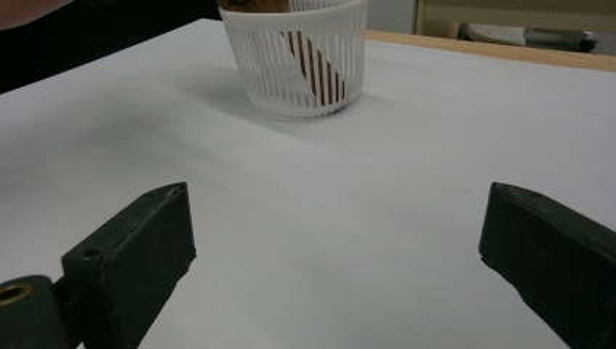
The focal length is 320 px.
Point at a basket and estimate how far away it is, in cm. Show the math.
Location: (297, 74)
Opposite edges: (236, 58), (363, 58)
Size in the image = 363 − 236 = 127 px
Actual size ≈ 11.8 cm
Distance from the camera = focal length × actual size / size in the image = 320 × 11.8 / 127 = 29.7 cm
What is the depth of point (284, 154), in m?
0.264
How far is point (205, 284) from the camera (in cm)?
18.0
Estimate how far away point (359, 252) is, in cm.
18.4
